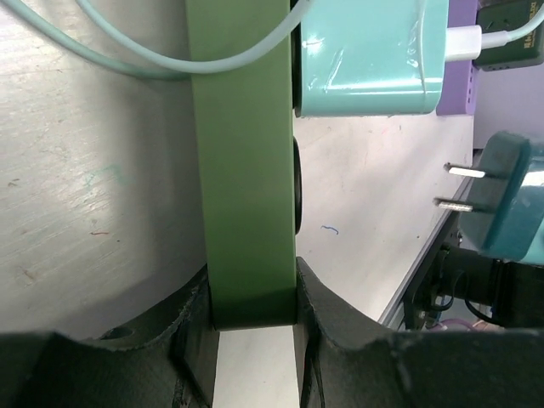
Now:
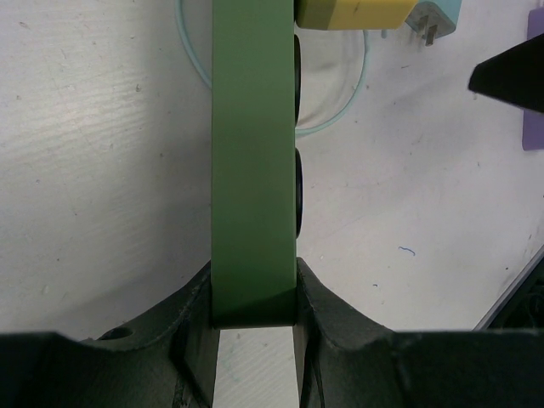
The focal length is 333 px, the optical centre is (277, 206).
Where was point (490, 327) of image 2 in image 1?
[402, 298]
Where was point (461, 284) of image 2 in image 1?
[380, 259]
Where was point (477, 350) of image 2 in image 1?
on the gripper
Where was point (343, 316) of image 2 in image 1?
on the gripper
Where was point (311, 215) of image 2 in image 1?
hidden
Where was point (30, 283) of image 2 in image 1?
out of view
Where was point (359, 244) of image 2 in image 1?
hidden
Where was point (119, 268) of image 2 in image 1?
out of view
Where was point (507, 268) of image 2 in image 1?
[417, 237]
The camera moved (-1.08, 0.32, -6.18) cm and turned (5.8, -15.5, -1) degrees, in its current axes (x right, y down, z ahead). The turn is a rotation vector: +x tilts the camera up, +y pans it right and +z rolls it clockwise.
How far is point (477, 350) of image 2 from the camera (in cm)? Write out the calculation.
Same point in image 1: it moves with the camera, so can't triangulate
Estimated depth ≈ 3.3 cm
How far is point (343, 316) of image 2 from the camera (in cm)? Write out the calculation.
Same point in image 1: it moves with the camera, so can't triangulate
Estimated depth ≈ 8.2 cm
